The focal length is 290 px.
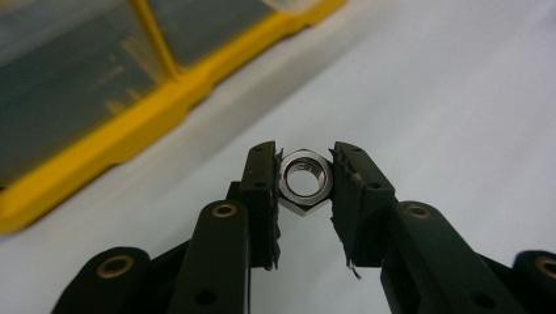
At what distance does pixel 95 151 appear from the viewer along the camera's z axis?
168mm

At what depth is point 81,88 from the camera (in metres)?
0.149

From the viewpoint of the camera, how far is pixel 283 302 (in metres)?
0.151

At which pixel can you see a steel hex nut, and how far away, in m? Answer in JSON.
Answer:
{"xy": [304, 181], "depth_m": 0.181}

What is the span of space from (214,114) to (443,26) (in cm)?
21.5

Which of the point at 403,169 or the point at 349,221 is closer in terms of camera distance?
the point at 349,221

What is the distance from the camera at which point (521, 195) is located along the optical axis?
0.178 meters

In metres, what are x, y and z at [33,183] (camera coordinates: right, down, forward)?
(-0.137, 0.015, 0.158)

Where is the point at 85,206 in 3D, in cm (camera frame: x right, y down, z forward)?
(-12.0, 3.1, 17.7)

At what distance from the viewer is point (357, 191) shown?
76mm

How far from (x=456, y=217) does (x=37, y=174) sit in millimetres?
246

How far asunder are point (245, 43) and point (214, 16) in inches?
1.31

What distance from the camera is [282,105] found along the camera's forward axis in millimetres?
211

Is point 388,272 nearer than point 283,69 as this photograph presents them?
Yes

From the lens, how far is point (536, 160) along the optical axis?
0.619ft

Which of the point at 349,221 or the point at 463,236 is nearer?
the point at 349,221

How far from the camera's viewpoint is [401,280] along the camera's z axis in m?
0.067

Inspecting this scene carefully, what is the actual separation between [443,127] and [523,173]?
2.20 inches
